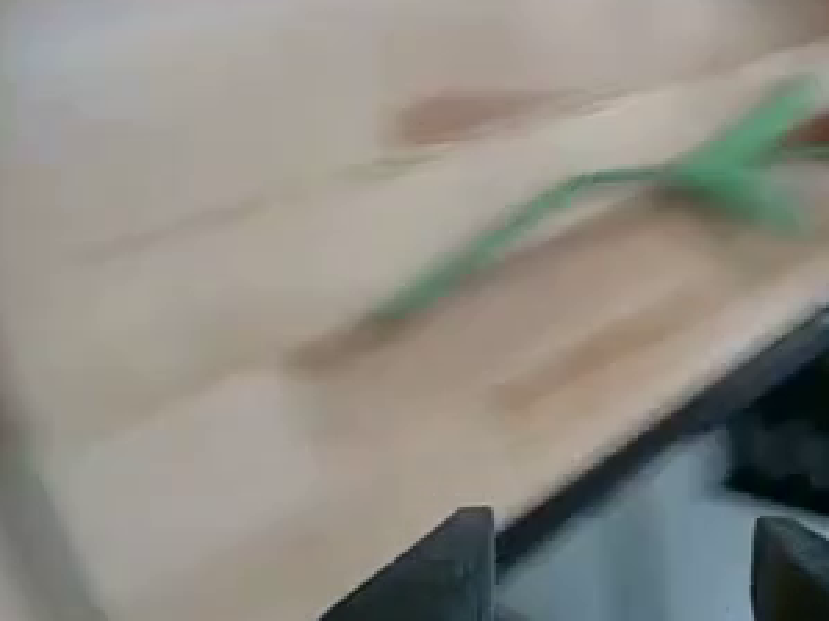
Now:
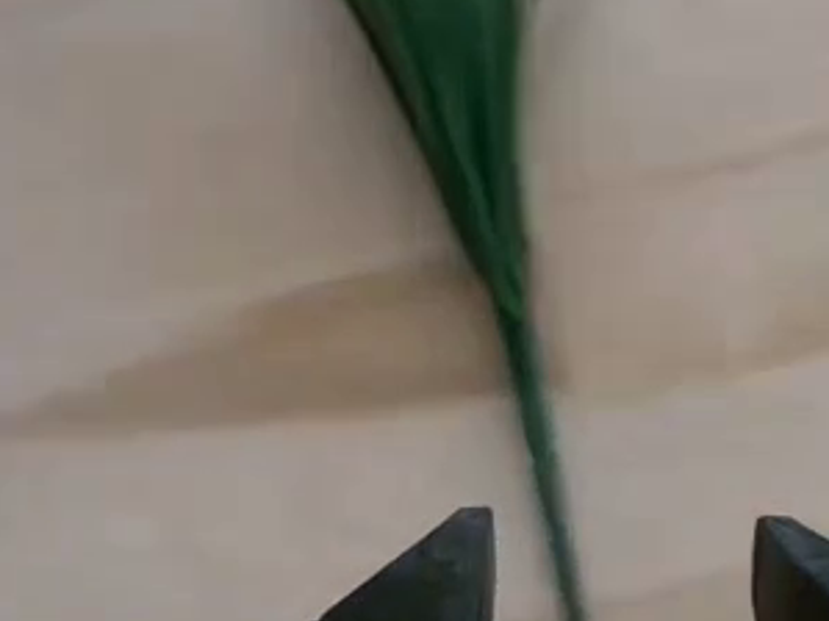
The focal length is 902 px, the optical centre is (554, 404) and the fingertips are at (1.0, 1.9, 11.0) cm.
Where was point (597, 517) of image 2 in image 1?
[95, 539]
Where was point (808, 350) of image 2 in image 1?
[226, 373]
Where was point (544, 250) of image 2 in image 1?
out of view
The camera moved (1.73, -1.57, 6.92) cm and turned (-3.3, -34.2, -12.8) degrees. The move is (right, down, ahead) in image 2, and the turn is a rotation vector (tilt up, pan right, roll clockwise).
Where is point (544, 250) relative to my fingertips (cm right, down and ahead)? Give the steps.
Same point in image 1: out of view, so can't triangulate
Depth by eye ≈ 17.5 cm
Right of the camera = (x - centre x) × depth / focal length = (544 - 554) × 17.5 / 902 = -0.2 cm
Down from the camera = (y - centre y) × depth / focal length = (250 - 404) × 17.5 / 902 = -3.0 cm
From the fingertips = (right, down, depth) - fingertips = (-0.2, -3.0, 17.5) - (1.0, 1.9, 11.0) = (-1.2, -4.9, 6.5) cm
Is that point where the fingertips would close? no
